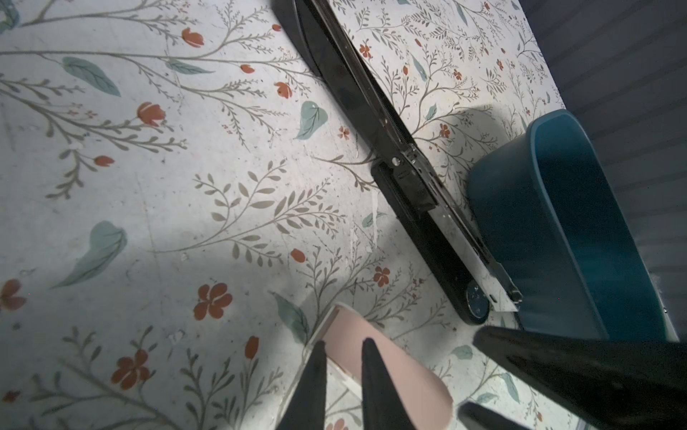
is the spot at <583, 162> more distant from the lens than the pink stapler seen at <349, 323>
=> Yes
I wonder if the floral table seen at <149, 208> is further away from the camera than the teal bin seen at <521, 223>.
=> No
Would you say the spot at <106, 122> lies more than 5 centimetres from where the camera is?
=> Yes
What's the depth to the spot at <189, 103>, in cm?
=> 13.3 centimetres
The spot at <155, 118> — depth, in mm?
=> 124 millimetres
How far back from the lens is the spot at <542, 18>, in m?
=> 0.507 metres
